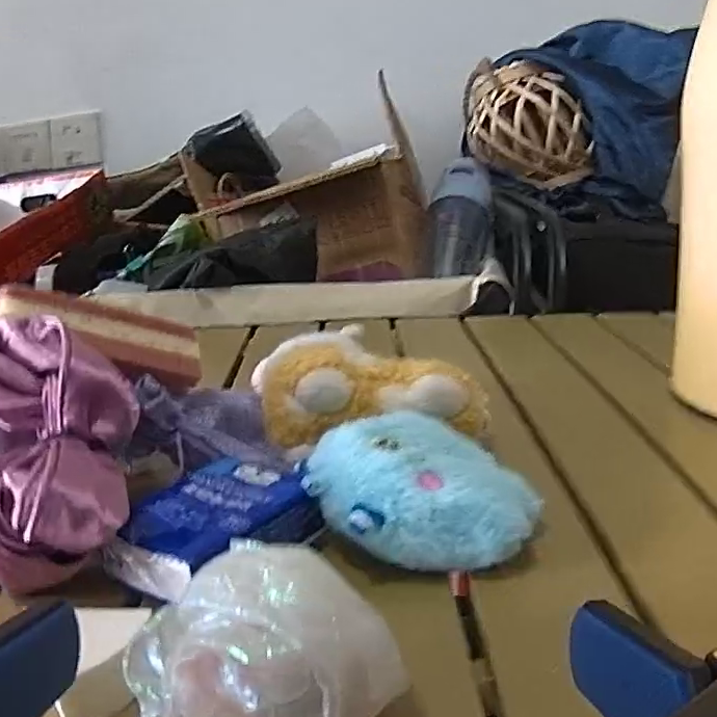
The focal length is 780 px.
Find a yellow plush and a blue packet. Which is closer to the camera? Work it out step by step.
Yellow plush: at (369, 393), depth ≈ 34.5 cm
Blue packet: at (218, 507), depth ≈ 28.7 cm
Comparison: 28.7 < 34.5
Closer to the camera: blue packet
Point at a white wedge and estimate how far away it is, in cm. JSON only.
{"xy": [104, 663], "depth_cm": 21.0}
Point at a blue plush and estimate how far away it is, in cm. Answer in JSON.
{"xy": [426, 497], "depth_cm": 26.4}
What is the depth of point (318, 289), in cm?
71.4
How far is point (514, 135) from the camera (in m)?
1.01
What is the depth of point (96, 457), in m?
0.26
